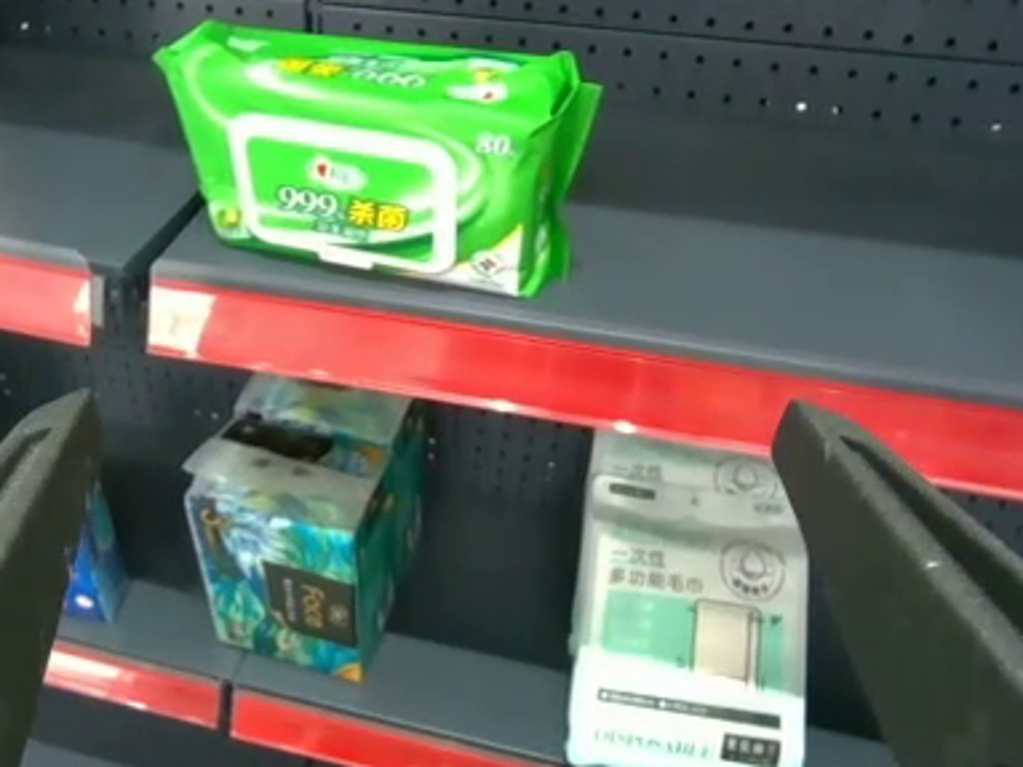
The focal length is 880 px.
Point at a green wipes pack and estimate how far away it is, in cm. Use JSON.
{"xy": [377, 167], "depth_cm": 39.3}
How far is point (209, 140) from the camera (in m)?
0.419
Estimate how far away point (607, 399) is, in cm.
41.2
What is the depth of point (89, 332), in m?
0.450
